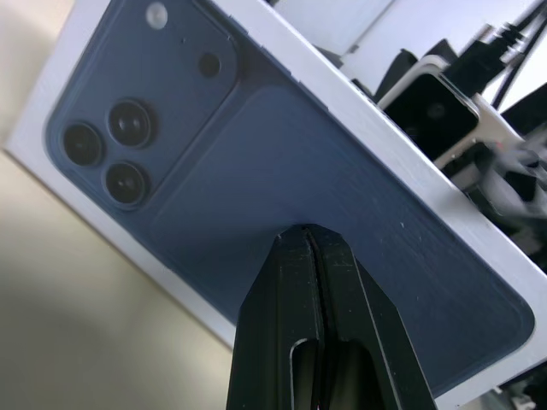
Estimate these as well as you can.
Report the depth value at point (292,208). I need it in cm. 10.3
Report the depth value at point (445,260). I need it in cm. 9.8
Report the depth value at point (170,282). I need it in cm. 12.8
